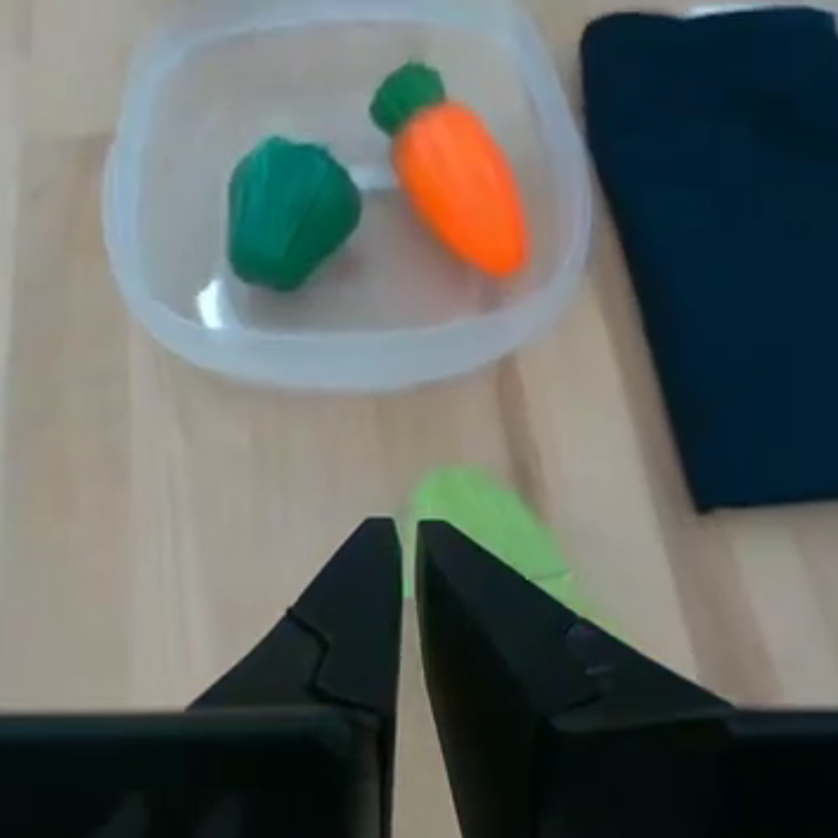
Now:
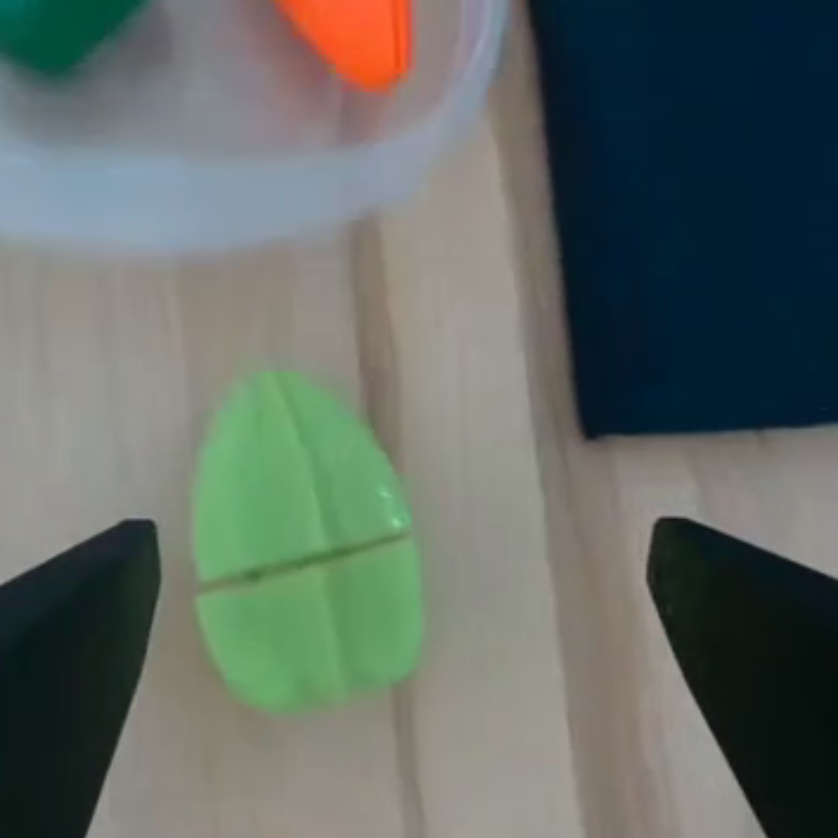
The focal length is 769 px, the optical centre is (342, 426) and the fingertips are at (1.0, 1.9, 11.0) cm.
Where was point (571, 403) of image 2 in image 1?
[683, 485]
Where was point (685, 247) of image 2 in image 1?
[755, 361]
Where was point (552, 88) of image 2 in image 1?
[634, 258]
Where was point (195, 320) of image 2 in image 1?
[389, 435]
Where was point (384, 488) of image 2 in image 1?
[546, 541]
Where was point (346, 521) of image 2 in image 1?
[522, 563]
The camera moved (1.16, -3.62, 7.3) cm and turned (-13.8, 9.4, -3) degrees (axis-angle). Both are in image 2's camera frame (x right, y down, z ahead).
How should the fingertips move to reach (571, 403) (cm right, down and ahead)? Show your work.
In image 1: (683, 485)
Lens distortion: small
Corrected for the turn = (683, 485) rotated by (13.8, -9.4, 3) degrees = (544, 314)
Shift in y = 314 - 403 = -89 px
Pixels from centre = 314 - 426 = -112 px
Depth = (focal length * move down - pixels from centre * move ahead) / shift = (769 * (-3.62) - (-112) * 7.3) / (-89) = (-2783.78 - (-817.6)) / (-89) = -1966.18 / (-89) = 22.1 cm
Right of the camera = (x - centre x) * depth / focal length = (571 - 342) * 22.1 / 769 = 6.6 cm
Down from the camera = (y - centre y) * depth / focal length = (403 - 426) * 22.1 / 769 = -0.7 cm
From the fingertips = (right, down, depth) - fingertips = (6.6, -0.7, 22.1) - (1.0, 1.9, 11.0) = (5.6, -2.6, 11.1) cm
Between the fingers? no
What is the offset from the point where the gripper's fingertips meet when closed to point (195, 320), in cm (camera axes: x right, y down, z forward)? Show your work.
In image 1: (389, 435)
Lens distortion: small
Corrected for the turn = (389, 435) rotated by (13.8, -9.4, 3) degrees = (266, 245)
Shift in y = 245 - 320 = -75 px
Pixels from centre = 245 - 426 = -181 px
Depth = (focal length * move down - pixels from centre * move ahead) / shift = (769 * (-3.62) - (-181) * 7.3) / (-75) = (-2783.78 - (-1321.3)) / (-75) = -1462.48 / (-75) = 19.5 cm
Right of the camera = (x - centre x) * depth / focal length = (195 - 342) * 19.5 / 769 = -3.7 cm
Down from the camera = (y - centre y) * depth / focal length = (320 - 426) * 19.5 / 769 = -2.7 cm
From the fingertips = (right, down, depth) - fingertips = (-3.7, -2.7, 19.5) - (1.0, 1.9, 11.0) = (-4.7, -4.6, 8.5) cm
Between the fingers? no
